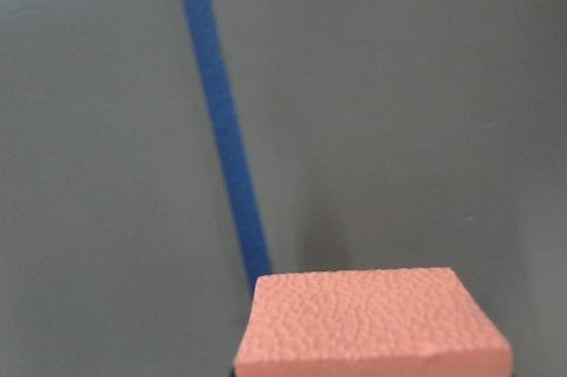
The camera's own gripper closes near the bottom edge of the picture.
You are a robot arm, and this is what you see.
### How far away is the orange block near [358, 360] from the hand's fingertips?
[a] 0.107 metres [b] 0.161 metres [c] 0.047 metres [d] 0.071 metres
c

